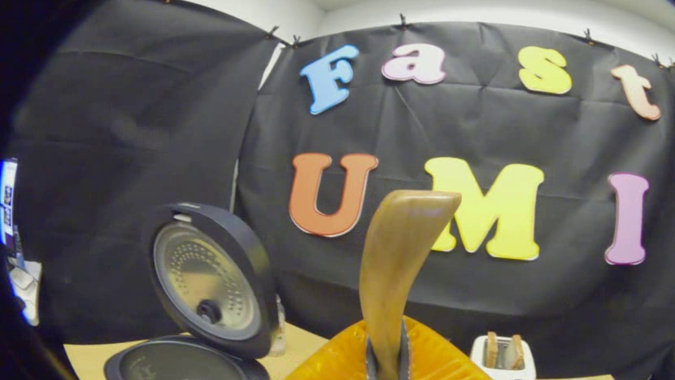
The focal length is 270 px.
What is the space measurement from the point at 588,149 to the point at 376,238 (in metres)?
0.844

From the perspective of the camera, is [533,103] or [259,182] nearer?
[533,103]

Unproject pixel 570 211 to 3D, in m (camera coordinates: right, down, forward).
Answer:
(0.618, 0.048, 0.491)

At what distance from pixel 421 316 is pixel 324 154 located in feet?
2.120

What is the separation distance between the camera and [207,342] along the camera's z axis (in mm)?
298

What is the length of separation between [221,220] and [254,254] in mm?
58

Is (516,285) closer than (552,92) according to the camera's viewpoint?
Yes

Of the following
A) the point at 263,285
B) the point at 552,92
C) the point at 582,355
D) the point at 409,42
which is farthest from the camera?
the point at 409,42

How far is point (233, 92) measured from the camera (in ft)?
3.270

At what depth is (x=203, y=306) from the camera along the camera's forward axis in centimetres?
30.3

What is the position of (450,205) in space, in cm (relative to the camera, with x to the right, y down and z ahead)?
(3.9, 0.6, 8.5)

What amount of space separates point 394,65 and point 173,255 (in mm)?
938

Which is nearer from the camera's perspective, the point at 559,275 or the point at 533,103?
the point at 559,275

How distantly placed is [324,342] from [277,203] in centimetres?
52.9

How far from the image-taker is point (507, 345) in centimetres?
34.2

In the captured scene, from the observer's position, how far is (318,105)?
0.934 metres

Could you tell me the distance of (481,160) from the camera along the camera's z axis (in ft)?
2.187

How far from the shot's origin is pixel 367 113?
33.71 inches

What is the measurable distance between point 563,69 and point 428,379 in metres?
1.107

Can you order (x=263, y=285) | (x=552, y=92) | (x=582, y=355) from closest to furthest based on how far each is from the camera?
(x=263, y=285) → (x=582, y=355) → (x=552, y=92)

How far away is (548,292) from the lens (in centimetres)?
46.0

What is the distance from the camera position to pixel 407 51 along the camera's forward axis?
0.861 m

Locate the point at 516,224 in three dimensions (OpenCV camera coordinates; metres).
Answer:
(0.472, 0.096, 0.566)
